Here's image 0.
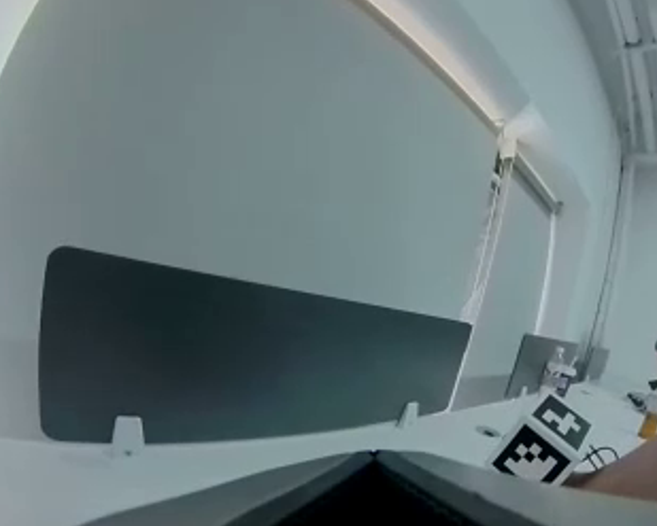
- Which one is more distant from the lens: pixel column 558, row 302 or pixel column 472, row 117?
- pixel column 558, row 302
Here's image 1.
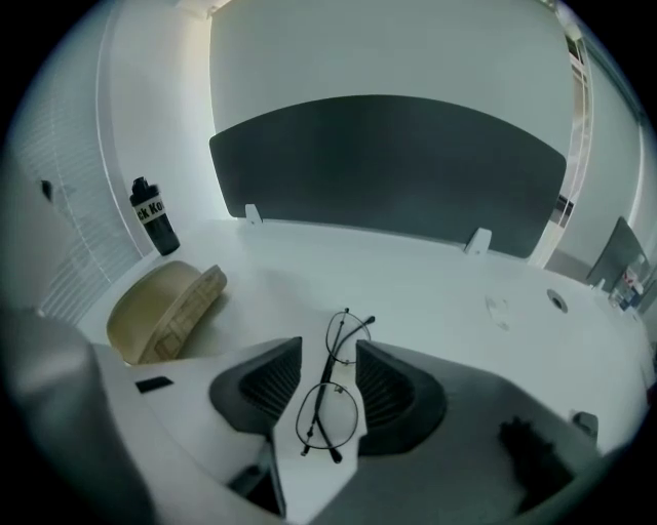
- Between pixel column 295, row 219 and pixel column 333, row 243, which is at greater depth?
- pixel column 295, row 219
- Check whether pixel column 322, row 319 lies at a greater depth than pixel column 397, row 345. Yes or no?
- yes
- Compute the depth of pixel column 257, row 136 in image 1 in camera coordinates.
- 25.3 centimeters
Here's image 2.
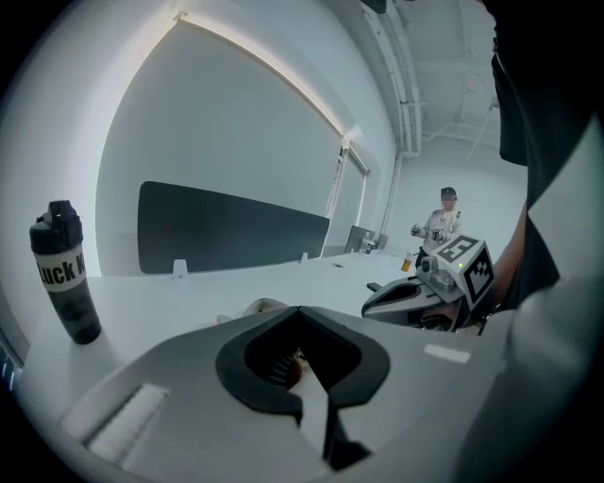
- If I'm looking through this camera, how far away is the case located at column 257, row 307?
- 28.2 centimeters
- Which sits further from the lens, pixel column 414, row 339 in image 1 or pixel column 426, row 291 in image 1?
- pixel column 426, row 291 in image 1
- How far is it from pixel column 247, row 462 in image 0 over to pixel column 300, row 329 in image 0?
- 21.2 centimeters
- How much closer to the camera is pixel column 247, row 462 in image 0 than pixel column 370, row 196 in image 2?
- 129.7 centimeters
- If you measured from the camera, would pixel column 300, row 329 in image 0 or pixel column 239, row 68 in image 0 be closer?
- pixel column 300, row 329 in image 0
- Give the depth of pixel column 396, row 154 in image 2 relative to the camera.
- 238.7 centimeters
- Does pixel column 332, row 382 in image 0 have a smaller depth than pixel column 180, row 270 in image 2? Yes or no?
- no
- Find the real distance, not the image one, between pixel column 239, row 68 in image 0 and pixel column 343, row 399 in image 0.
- 64.7 centimeters
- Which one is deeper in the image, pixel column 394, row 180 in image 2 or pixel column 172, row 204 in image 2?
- pixel column 394, row 180 in image 2
